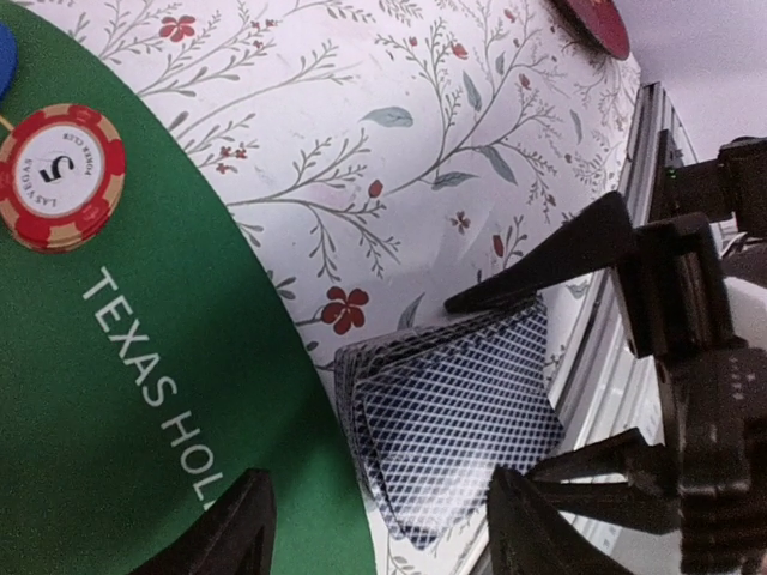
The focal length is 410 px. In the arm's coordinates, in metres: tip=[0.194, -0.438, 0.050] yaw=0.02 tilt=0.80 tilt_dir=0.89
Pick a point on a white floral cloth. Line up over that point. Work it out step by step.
White floral cloth: pixel (392, 149)
Spot straight below the gripper: (313, 450)
Error right in the picture ≈ 0.033 m
Error up in the picture ≈ 0.114 m
Picture right, in the arm's axes = (cos(yaw), sin(yaw)) = (cos(0.02), sin(0.02)) = (1.000, 0.020)
Picture up, in the arm's axes = (-sin(yaw), cos(yaw)) = (-0.020, 1.000)
Move = error right · picture right + error up · picture up = 0.033 · (1.000, 0.020) + 0.114 · (-0.020, 1.000) = (0.031, 0.115) m
New position = tip + move = (0.194, -0.438) + (0.031, 0.115) = (0.225, -0.323) m
Distance to move = √(0.031² + 0.115²) = 0.119 m
Already lined up (within 0.02 m)? 0.119 ≥ 0.02, so no
